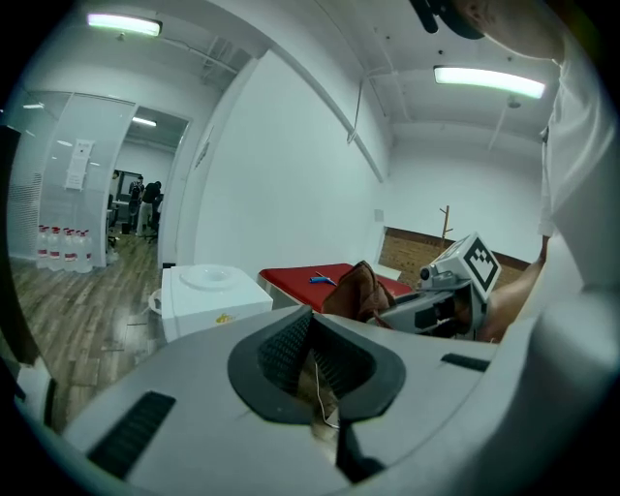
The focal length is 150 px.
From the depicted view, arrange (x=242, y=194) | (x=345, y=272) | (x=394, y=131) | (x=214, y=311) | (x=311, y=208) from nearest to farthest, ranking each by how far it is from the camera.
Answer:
1. (x=214, y=311)
2. (x=242, y=194)
3. (x=311, y=208)
4. (x=345, y=272)
5. (x=394, y=131)

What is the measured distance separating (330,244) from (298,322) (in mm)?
1374

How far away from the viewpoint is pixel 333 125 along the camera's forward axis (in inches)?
42.05

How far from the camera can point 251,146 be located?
65.0cm

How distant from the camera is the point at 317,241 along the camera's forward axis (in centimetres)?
126.9

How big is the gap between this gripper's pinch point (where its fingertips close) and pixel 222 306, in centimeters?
31.6

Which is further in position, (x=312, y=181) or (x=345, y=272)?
(x=345, y=272)

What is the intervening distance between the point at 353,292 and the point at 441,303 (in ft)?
0.330

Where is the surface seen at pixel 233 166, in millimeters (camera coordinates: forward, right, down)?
(617, -371, -376)

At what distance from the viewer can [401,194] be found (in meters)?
2.155

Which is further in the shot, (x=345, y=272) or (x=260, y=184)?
(x=345, y=272)

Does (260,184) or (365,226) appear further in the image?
(365,226)

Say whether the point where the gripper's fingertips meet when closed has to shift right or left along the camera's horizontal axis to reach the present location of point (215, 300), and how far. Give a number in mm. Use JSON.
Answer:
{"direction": "left", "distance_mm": 247}

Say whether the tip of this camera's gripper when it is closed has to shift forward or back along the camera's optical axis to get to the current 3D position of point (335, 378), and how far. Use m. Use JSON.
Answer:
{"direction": "back", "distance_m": 0.038}

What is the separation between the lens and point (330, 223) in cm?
136.3

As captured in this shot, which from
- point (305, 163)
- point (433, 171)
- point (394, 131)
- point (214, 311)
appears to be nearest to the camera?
point (214, 311)

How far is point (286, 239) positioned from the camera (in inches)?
39.21

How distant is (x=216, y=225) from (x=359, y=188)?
5.214ft

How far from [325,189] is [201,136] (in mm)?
2188

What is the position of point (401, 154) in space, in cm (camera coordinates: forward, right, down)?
(213.5, 161.5, -158.9)

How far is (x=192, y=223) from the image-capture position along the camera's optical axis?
0.682 metres

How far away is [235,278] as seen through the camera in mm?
451

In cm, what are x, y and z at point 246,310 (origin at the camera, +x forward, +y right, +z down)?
(36.2, -17.5, 18.3)

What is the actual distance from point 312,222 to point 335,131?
2.798ft

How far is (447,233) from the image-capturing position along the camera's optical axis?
1.749 m

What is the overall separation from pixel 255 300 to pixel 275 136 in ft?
2.823

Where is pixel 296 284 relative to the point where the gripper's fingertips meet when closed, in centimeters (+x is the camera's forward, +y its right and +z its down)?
(71.0, -8.7, 18.0)
